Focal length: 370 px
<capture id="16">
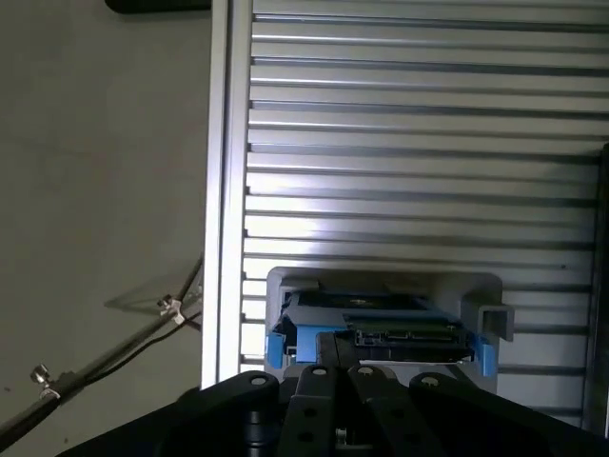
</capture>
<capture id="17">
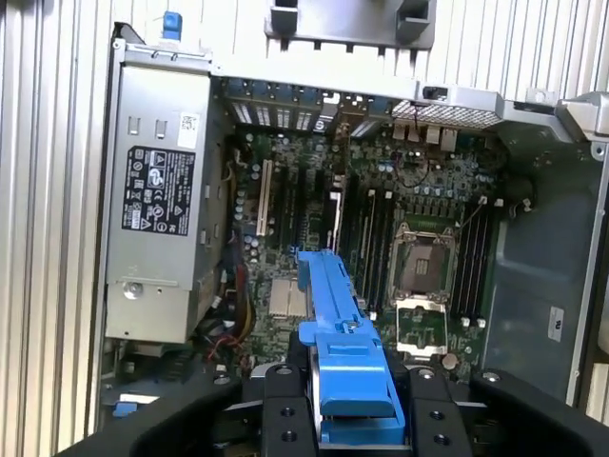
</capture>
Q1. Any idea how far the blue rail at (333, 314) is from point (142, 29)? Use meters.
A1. Around 0.446 m

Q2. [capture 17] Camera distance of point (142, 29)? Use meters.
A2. Around 0.432 m

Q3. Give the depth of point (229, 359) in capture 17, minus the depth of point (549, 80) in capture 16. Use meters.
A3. 0.065 m

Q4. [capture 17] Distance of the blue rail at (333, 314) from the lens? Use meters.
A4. Around 0.138 m

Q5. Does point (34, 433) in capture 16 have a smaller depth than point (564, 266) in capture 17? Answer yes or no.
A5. No

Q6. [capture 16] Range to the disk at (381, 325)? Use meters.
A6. Around 0.211 m

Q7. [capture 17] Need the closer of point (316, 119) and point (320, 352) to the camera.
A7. Point (320, 352)

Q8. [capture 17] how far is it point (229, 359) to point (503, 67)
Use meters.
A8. Around 0.482 m

